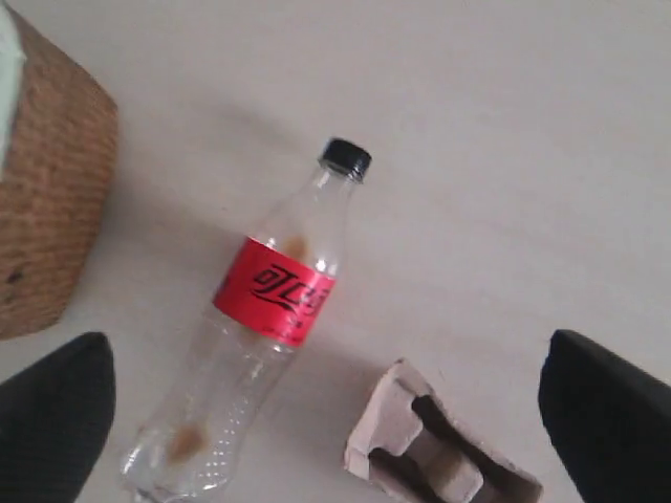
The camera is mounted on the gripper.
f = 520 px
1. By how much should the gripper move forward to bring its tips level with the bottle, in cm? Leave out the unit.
16.0
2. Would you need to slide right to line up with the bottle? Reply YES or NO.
NO
